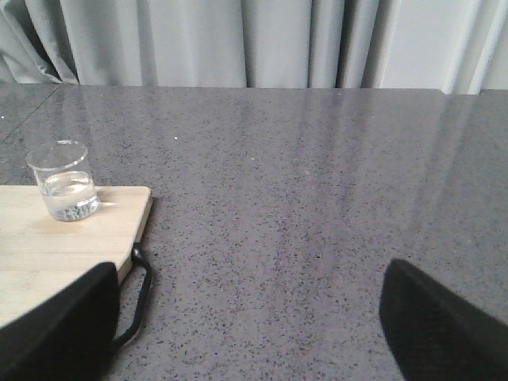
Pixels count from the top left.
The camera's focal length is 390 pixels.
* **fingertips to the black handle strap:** 24.1 cm
